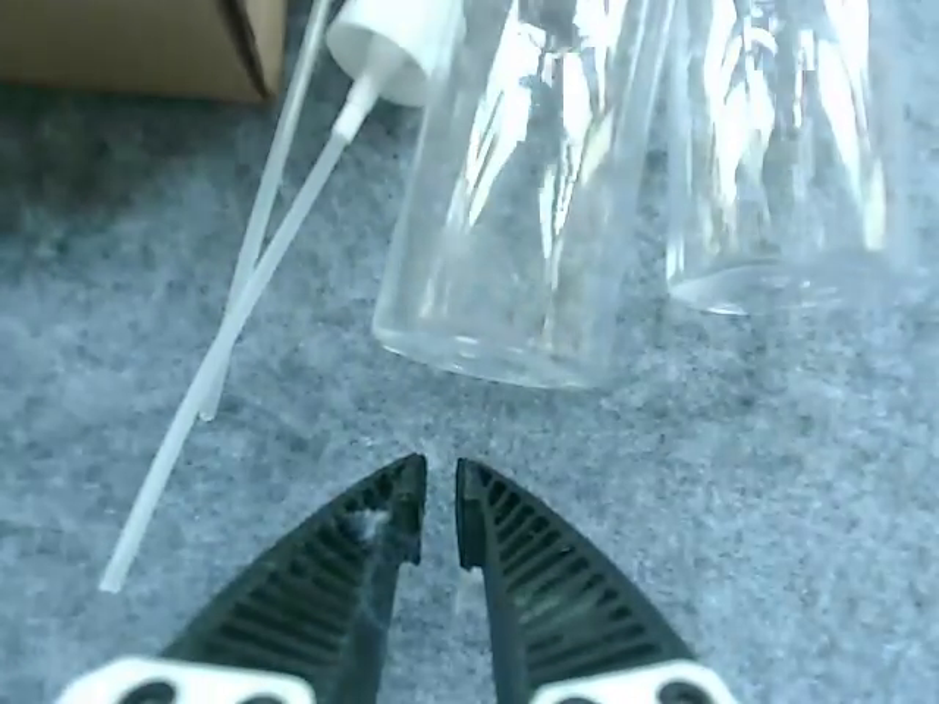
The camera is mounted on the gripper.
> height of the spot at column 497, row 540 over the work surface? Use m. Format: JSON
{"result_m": 0.033}
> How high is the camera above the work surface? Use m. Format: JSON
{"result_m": 0.136}
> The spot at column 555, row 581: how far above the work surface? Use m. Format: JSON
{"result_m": 0.042}
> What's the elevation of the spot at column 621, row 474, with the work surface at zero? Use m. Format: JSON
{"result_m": 0.000}
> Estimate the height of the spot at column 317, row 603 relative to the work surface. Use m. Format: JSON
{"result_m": 0.044}
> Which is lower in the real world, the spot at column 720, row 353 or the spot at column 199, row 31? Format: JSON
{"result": "spot at column 720, row 353"}
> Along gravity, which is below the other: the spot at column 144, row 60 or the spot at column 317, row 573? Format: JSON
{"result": "spot at column 144, row 60"}
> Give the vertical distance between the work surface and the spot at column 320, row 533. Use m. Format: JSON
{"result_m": 0.032}
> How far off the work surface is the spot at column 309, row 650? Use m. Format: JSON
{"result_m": 0.051}
